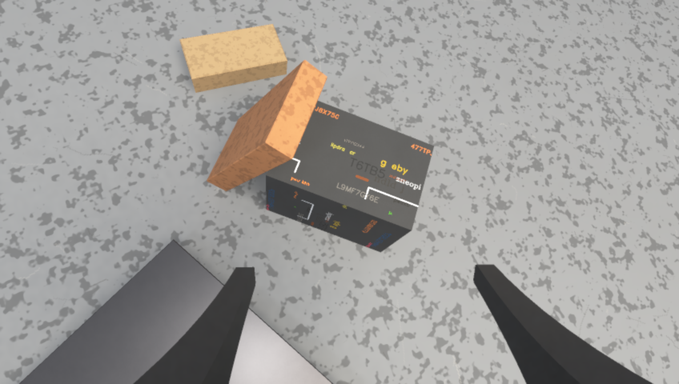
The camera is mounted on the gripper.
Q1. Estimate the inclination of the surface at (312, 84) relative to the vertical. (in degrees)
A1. 65

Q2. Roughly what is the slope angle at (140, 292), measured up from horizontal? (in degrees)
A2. 0

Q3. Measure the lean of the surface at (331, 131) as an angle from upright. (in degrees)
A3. 90

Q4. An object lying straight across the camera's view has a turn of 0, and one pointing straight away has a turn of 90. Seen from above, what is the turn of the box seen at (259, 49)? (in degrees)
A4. 21

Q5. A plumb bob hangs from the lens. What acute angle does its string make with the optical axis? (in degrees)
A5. 22

